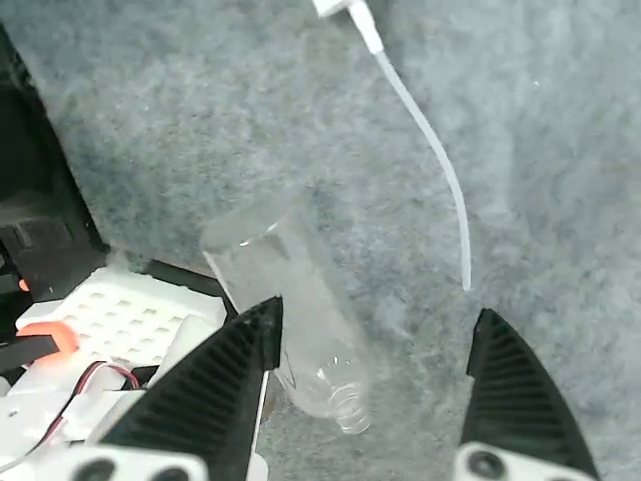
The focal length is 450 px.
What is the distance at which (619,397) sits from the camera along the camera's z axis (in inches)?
9.26

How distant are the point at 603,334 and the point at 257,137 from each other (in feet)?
0.621

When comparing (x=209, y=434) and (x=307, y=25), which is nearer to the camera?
(x=209, y=434)

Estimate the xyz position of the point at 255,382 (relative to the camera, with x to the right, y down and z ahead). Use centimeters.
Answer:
(-1.8, 3.4, 10.9)

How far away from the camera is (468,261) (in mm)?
207

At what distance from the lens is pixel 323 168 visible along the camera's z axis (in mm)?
190

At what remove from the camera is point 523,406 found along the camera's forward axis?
9.2 centimetres

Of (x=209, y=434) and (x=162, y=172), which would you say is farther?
(x=162, y=172)

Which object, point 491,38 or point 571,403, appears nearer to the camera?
point 491,38

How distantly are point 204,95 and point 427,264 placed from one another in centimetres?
12.0

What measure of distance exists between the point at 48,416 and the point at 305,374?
4.35 inches

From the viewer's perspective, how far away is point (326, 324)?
220 mm

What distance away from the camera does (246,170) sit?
190 mm

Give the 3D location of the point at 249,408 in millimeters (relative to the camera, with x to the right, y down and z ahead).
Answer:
(-18, 38, 102)

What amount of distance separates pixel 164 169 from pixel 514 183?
14.8cm

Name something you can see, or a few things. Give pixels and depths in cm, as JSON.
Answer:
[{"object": "bare bottle", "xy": [296, 322], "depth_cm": 21.8}]

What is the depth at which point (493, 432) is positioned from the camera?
87 mm

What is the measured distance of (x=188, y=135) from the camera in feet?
0.604
